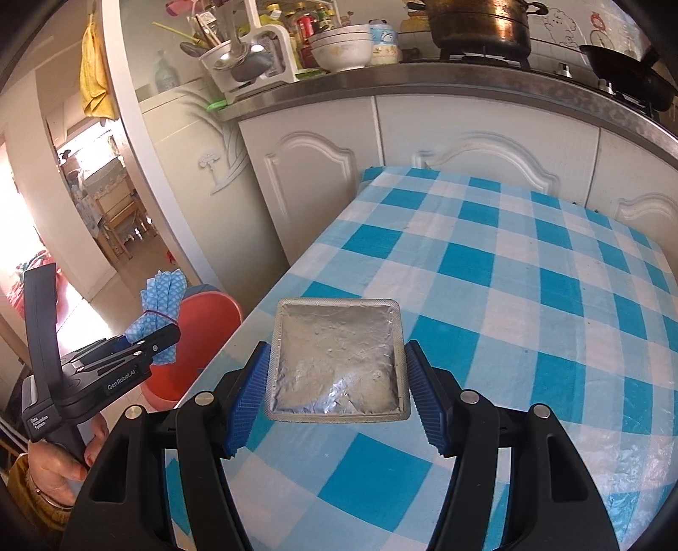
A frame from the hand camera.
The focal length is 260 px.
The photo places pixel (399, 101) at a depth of 37 cm.
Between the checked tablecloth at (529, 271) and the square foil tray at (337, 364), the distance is 24 cm.
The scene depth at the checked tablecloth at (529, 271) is 23 cm.
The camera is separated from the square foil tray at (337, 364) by 11 cm.
